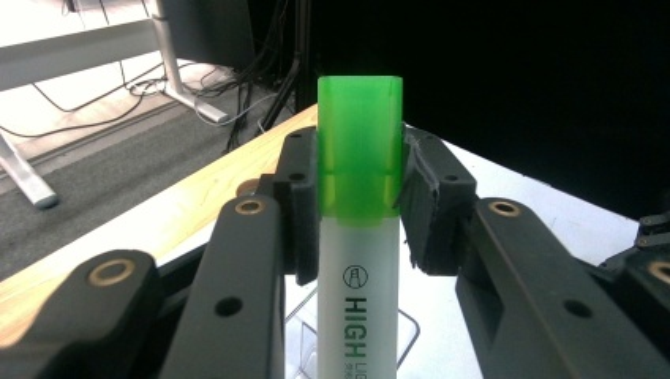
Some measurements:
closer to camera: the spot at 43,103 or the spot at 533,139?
The spot at 533,139

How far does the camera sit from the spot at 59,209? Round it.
1.2 metres

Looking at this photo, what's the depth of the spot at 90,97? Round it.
1.7 metres

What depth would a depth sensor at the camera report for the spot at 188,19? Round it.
1.7 metres

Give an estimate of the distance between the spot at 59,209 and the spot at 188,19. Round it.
1.1 metres

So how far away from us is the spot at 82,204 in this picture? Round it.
1.2 metres

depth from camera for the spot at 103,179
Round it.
1.3 metres

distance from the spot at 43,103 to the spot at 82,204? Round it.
0.8 metres

